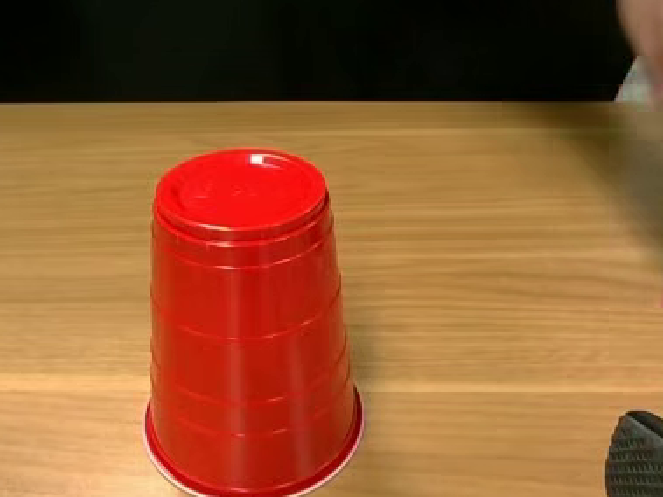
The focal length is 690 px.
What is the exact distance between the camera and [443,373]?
328mm

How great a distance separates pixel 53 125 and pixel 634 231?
0.451 meters

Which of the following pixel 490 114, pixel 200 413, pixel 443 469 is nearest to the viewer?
pixel 200 413

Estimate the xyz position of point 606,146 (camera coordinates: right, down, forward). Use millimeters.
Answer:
(211, -80, 542)

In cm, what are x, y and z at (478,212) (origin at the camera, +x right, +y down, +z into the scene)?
(9.5, -2.4, 45.4)

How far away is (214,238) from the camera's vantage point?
0.216 m

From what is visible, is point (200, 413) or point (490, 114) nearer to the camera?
point (200, 413)

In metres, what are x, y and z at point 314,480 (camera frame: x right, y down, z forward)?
(-0.007, 0.091, 0.272)

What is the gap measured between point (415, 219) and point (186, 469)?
23.4cm

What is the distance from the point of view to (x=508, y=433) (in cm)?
29.9

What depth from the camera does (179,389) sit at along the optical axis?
24.7 cm

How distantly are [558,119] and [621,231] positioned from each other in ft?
0.580

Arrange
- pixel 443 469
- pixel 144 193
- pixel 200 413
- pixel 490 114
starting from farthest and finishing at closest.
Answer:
pixel 490 114 > pixel 144 193 > pixel 443 469 > pixel 200 413

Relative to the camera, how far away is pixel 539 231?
43.5 centimetres

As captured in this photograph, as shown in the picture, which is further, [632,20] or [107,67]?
[107,67]

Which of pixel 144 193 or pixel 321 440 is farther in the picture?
pixel 144 193

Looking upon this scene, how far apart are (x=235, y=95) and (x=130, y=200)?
25.4 cm

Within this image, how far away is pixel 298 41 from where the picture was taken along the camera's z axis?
2.127 ft

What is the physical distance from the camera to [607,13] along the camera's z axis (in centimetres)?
63.6

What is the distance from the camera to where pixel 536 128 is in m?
0.569

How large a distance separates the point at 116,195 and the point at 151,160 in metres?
0.056

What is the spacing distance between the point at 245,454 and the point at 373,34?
1.593 feet

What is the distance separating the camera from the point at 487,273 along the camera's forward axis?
0.395 meters
